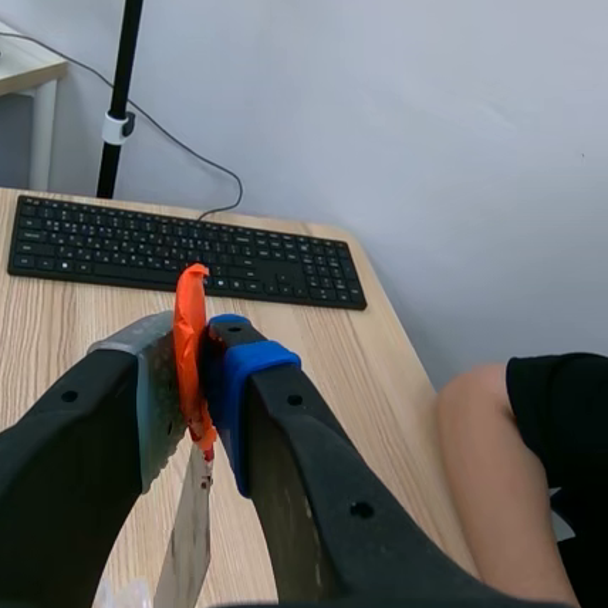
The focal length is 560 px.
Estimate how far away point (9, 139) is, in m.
0.959
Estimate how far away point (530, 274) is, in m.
0.707
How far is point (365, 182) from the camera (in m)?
0.751
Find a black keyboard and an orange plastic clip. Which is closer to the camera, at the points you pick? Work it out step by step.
Black keyboard: at (66, 240), depth ≈ 59.7 cm
Orange plastic clip: at (189, 326), depth ≈ 11.7 cm
Depths: 11.7 < 59.7
Closer to the camera: orange plastic clip
